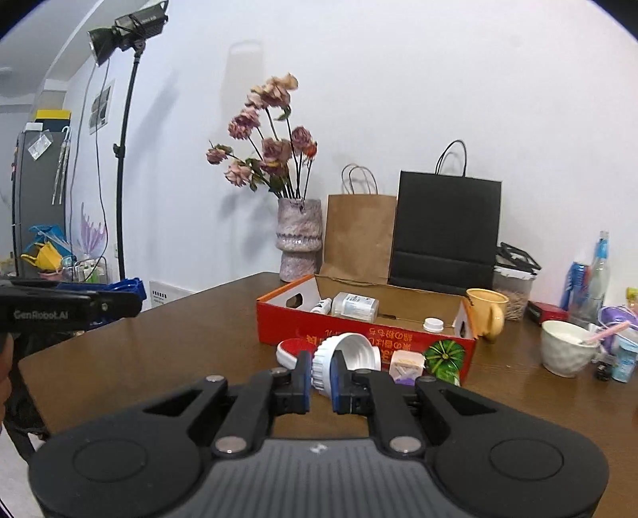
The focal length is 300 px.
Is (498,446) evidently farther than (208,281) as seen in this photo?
No

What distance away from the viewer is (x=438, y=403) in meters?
0.073

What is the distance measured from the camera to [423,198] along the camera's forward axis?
0.650 meters

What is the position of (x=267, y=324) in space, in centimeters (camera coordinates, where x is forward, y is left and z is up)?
(45.7, 8.2, -5.8)

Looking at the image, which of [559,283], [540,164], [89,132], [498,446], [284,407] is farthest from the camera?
[89,132]

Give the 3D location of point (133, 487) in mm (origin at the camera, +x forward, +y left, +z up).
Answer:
(36, 34, -36)

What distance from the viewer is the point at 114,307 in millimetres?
156

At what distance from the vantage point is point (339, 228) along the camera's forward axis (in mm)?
816

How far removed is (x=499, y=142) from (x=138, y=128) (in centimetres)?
163.3

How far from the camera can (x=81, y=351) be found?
37.0 cm

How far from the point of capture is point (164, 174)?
3.818 ft

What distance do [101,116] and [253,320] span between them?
6.731 feet

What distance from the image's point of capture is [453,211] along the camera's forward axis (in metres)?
0.622

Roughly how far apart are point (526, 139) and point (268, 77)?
2.808 ft

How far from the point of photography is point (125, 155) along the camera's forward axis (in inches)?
50.93

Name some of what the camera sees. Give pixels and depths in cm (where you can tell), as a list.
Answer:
- red cardboard box (292,324): 43.9 cm
- brown wooden worktop (191,347): 44.0 cm
- threaded white cap (359,352)

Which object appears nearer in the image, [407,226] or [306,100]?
[407,226]

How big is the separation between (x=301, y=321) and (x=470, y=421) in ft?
1.237
